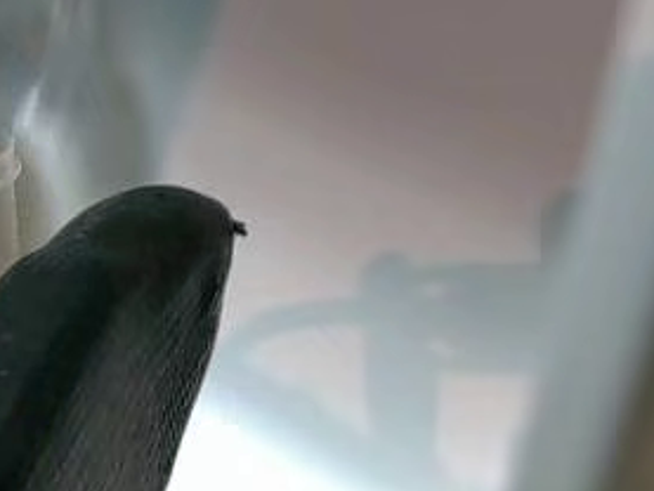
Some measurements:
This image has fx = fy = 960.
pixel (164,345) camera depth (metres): 0.088
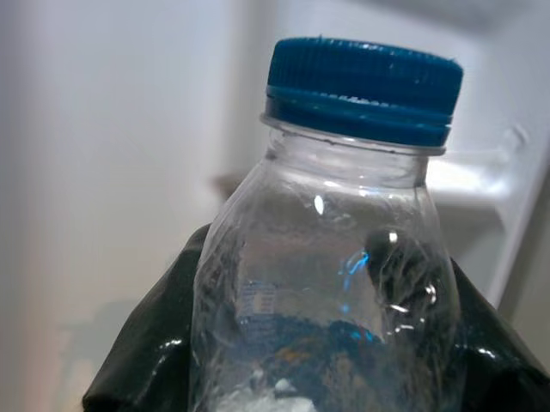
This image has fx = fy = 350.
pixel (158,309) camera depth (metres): 0.063
